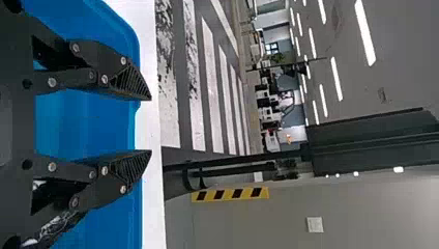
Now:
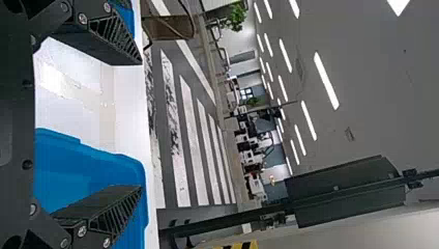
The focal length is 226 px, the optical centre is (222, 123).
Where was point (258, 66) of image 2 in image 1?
[287, 19]
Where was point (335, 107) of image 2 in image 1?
[371, 63]
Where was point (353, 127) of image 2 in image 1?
[387, 86]
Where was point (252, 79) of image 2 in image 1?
[279, 33]
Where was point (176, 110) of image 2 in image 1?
[196, 54]
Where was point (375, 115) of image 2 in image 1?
[418, 72]
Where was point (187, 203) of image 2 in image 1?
[202, 148]
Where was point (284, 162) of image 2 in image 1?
[303, 123]
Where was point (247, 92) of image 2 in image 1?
[273, 48]
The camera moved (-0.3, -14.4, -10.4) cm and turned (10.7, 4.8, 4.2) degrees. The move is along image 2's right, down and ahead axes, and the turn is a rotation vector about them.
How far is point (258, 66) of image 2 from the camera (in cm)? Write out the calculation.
In image 1: (287, 19)
Lens distortion: small
Corrected for the turn = (287, 19) rotated by (-10.7, -4.8, -4.2) degrees = (258, 65)
Parallax in y = 65 - 66 = -1 px, too small to triangulate
Estimated depth ≈ 715.6 cm
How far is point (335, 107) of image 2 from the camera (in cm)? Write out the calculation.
In image 1: (371, 63)
Lens distortion: small
Corrected for the turn = (371, 63) rotated by (-10.7, -4.8, -4.2) degrees = (338, 99)
Parallax in y = 99 - 107 = -8 px, too small to triangulate
Estimated depth ≈ 435.0 cm
